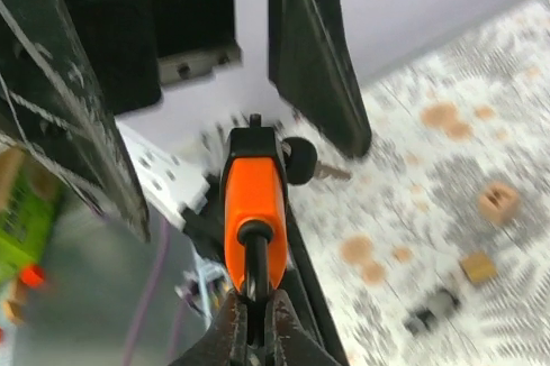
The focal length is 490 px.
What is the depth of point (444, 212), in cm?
55.4
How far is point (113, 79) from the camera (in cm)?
19.7
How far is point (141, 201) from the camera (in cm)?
14.8
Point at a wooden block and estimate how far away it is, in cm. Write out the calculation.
Pixel: (498, 199)
Edge pixels: (484, 189), (514, 216)
Apparent size = √((514 − 484)² + (216 − 189)²) = 40 px
Actual size ≈ 4.1 cm
Distance = focal length × actual size / apparent size = 490 × 4.1 / 40 = 50.2 cm
